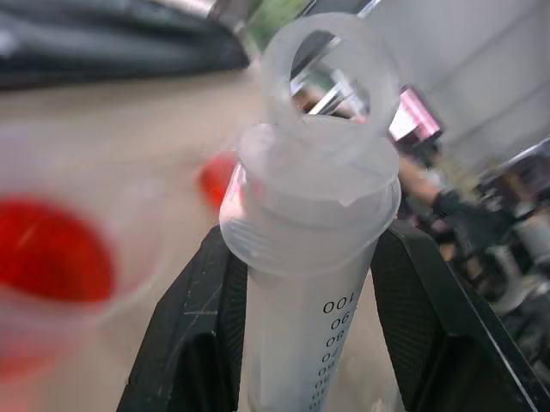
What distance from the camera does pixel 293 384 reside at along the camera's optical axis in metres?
0.106

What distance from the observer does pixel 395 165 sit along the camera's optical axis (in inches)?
2.93

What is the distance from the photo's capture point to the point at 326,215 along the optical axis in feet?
0.229

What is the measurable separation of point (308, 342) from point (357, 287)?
0.021 m

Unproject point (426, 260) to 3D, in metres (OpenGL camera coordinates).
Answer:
(0.030, -0.010, -0.069)

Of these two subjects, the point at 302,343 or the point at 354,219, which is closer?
the point at 354,219

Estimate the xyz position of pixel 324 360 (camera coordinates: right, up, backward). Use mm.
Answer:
(15, -46, -103)

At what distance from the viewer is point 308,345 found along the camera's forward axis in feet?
0.313

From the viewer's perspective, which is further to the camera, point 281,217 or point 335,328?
point 335,328

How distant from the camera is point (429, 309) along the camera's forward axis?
6.1 cm

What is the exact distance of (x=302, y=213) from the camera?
0.228 ft

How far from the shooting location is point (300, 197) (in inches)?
2.64

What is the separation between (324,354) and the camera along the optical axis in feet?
0.331

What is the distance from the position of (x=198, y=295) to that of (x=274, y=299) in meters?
0.027

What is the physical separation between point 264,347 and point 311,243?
0.046 metres

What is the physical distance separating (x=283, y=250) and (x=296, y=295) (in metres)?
0.015

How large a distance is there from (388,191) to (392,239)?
0.036 feet

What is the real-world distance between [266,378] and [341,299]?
0.140ft

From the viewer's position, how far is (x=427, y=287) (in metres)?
0.063

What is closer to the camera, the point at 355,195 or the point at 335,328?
the point at 355,195

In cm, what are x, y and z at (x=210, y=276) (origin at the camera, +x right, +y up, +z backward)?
(-1.3, -1.3, -6.7)
